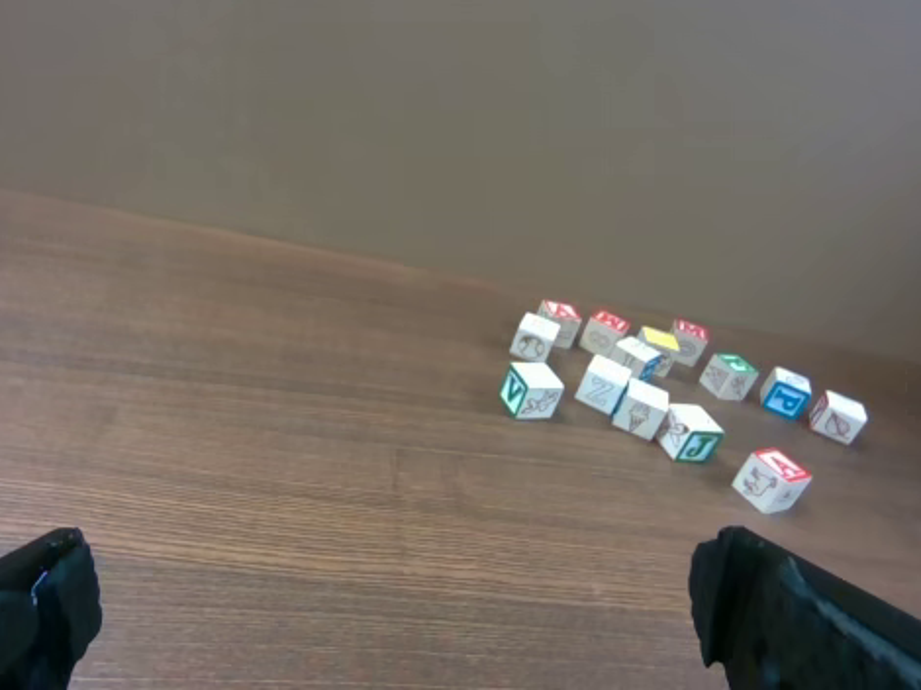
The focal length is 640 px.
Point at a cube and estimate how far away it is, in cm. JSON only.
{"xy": [771, 481], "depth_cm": 42.0}
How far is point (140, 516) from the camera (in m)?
0.303
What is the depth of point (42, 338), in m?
0.400
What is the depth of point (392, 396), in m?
0.439
